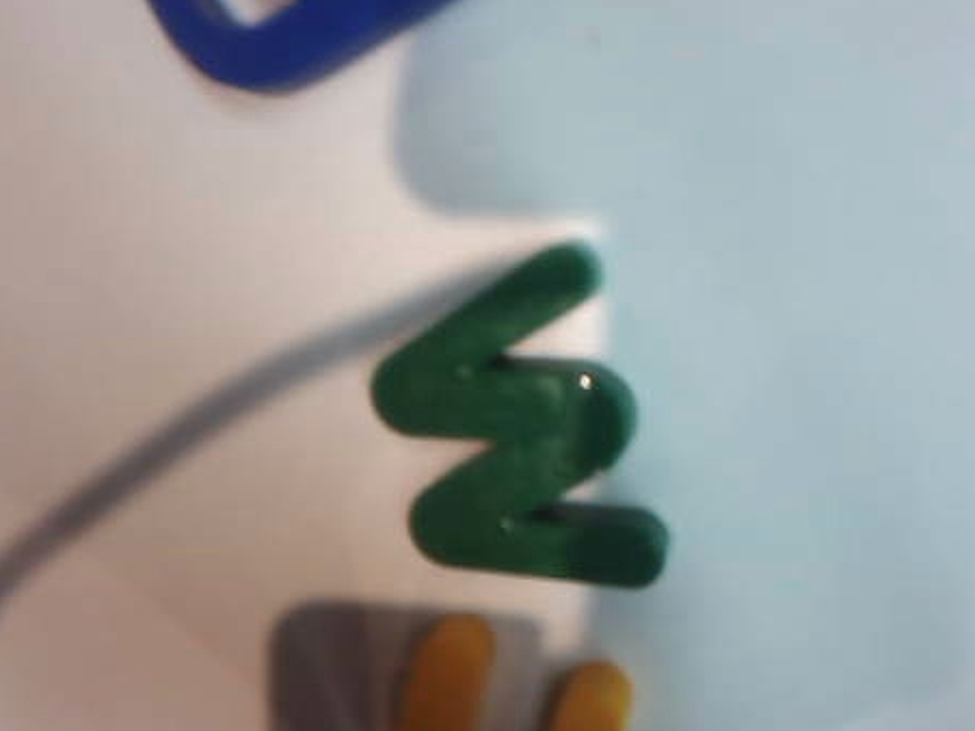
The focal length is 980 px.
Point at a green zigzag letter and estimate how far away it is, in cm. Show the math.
Pixel: (554, 418)
Endpoints: (476, 298), (549, 576)
Span in the image = √((549 − 476)² + (576 − 298)²) = 287 px
True span ≈ 2.7 cm
Depth = focal length × true span ÷ span in the image = 980 × 2.7 ÷ 287 = 9.2 cm
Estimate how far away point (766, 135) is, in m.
0.085
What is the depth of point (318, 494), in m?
0.100
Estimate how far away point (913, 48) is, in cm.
8.2
